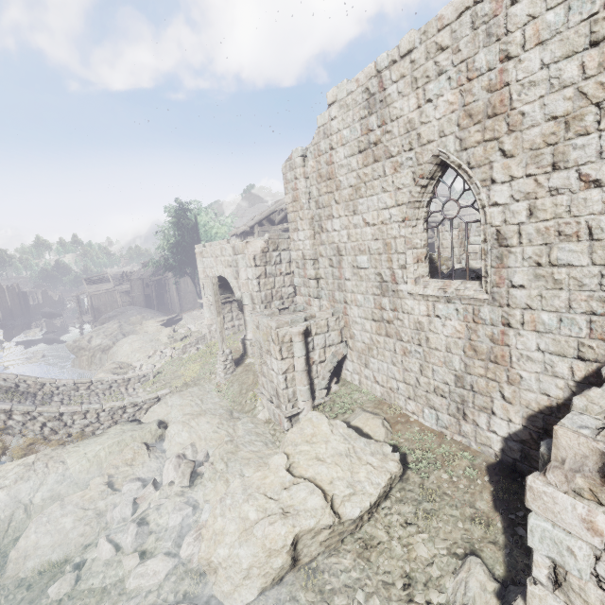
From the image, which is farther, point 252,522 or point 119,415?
point 119,415

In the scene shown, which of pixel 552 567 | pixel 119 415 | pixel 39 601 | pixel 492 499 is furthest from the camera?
pixel 119 415

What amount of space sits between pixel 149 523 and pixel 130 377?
33.2 feet

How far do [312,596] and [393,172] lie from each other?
946 centimetres

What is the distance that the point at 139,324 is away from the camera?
3014 centimetres

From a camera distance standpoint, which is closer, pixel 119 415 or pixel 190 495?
pixel 190 495

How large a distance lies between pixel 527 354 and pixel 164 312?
46.2m

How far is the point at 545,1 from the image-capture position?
492 cm

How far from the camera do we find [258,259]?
48.8 feet

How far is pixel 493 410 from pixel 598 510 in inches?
151

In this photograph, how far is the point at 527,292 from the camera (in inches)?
232

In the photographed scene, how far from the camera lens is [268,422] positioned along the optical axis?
35.8ft

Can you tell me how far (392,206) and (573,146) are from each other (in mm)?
3794

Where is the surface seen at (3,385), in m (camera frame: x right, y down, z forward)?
(-13.32, 3.68, 13.47)

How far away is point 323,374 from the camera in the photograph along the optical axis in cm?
1041

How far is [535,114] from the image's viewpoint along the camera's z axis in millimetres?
5289

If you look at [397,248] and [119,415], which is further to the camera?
[119,415]

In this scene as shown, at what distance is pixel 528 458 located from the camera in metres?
6.34

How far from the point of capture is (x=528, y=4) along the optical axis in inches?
201

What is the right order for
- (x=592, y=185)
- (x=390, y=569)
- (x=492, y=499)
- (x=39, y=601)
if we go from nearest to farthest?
(x=592, y=185) < (x=390, y=569) < (x=492, y=499) < (x=39, y=601)

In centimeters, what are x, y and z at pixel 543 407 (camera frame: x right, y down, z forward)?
(476, 209, 599)

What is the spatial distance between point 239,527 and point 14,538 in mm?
8401

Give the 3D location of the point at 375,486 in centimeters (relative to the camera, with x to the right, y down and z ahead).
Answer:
(143, 359, 590)
